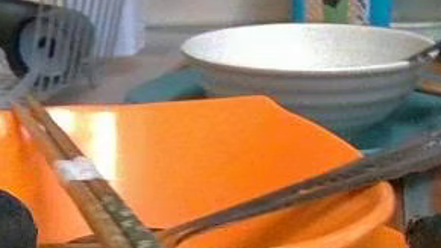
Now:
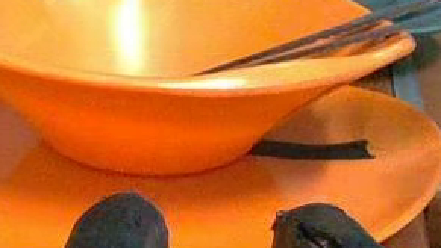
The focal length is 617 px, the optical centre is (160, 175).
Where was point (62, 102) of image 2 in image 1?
out of view
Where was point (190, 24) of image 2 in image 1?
[174, 162]
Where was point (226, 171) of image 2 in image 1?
out of view
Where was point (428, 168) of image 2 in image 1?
out of view
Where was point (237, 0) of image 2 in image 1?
[221, 134]
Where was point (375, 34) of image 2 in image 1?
[354, 184]
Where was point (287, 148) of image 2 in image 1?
out of view
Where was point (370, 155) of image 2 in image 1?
out of view
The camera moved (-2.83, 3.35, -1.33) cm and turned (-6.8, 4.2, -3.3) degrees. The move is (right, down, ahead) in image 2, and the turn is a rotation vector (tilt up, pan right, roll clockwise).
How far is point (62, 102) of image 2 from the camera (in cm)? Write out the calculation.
Same point in image 1: out of view, so can't triangulate
Depth ~ 17.7 cm
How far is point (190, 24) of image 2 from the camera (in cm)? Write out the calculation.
Same point in image 1: (174, 162)
Lens distortion: small
Without the rotation = (174, 162) rotated by (6.8, -4.2, 3.3) degrees = (131, 88)
Disparity in y = 88 - 24 = 64 px
Pixels from centre = 88 - 175 = -87 px
Depth = (focal length * move down - pixels from centre * move ahead) / disparity = (617 * 3.35 - (-87) * (-1.33)) / 64 = (2066.95 - 115.71) / 64 = 1951.24 / 64 = 30.5 cm
